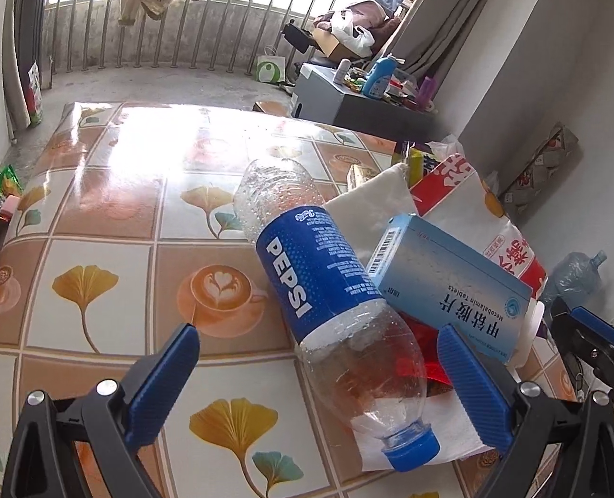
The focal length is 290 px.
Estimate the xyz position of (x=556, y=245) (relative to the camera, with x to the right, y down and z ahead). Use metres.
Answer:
(1.408, -0.014, 1.220)

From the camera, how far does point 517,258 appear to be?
0.24 m

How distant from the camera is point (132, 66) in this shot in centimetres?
162.4

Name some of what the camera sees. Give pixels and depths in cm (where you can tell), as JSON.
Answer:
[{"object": "tiled table", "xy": [91, 217], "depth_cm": 20.8}, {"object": "Pepsi bottle", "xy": [330, 289], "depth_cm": 16.5}, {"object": "red wrapper", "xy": [431, 371]}]

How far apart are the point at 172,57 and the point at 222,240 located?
2263mm

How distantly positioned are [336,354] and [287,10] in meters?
2.38

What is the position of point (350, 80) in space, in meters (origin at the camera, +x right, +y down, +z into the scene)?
(0.172, -0.683, 1.043)

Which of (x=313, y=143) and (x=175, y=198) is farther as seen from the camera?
(x=313, y=143)

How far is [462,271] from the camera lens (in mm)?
205

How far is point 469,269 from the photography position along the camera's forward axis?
206 mm

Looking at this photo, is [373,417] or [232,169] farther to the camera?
[232,169]

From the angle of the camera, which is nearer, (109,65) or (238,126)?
(238,126)

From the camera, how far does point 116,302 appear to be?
17.4cm

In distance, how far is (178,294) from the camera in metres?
0.20

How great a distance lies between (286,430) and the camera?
0.16 m

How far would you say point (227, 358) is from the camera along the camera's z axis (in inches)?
7.10

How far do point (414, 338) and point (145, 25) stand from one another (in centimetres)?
242.3

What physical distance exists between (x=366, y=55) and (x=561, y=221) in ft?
4.73
